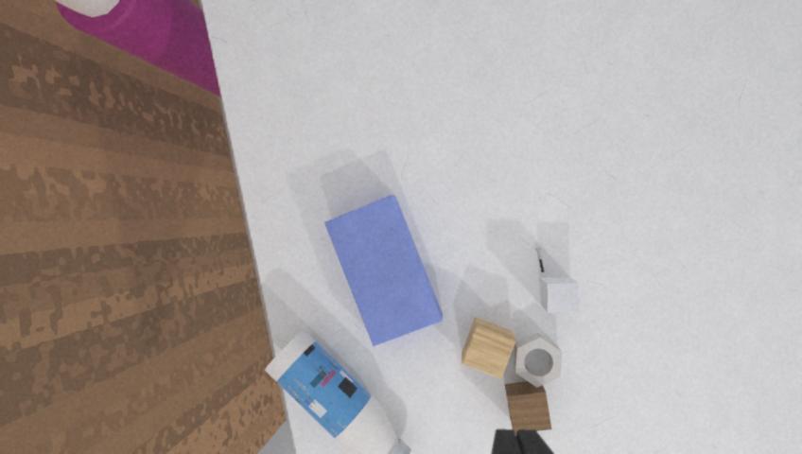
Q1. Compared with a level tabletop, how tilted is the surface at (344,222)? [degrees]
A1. 0

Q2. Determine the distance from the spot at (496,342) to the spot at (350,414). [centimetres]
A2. 14

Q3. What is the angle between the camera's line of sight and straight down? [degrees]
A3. 7

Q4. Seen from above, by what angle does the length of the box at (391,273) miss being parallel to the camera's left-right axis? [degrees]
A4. 68

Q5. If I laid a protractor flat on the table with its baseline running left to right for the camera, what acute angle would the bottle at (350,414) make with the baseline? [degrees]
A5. 43

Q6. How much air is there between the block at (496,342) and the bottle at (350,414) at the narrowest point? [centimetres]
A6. 8

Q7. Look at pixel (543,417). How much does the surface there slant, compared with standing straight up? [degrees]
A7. 90

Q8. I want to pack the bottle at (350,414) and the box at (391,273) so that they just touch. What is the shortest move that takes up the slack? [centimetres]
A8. 4

